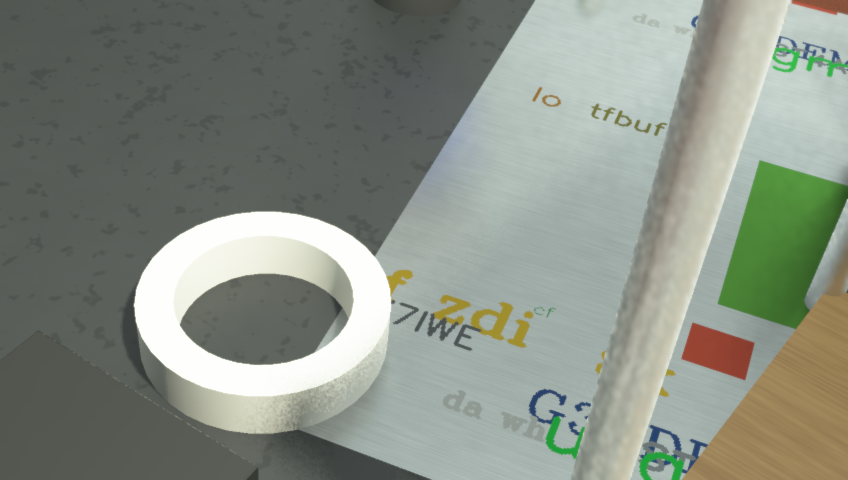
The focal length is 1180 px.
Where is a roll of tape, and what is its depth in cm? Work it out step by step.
Pixel: (262, 387)
Opposite edges: (136, 323), (388, 323)
Apparent size = 388 - 136 = 252 px
Actual size: about 10.4 cm
Distance = focal length * actual size / apparent size = 1180 * 10.4 / 252 = 48.7 cm
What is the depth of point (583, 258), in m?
0.570
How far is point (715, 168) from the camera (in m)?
0.244
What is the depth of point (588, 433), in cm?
31.3
